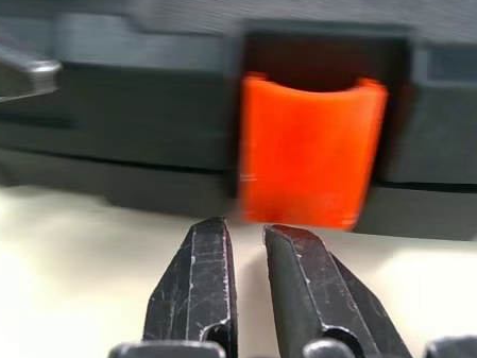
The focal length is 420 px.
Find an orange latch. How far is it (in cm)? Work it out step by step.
Position in the image: (308, 151)
Endpoints: (240, 148), (375, 155)
Apparent span = √((375 − 240)² + (155 − 148)²) = 135 px
Actual span ≈ 3.0 cm
Depth = focal length × actual span / apparent span = 420 × 3.0 / 135 = 9.3 cm
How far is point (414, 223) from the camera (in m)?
0.113
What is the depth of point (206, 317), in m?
0.064
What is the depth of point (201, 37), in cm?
8.4
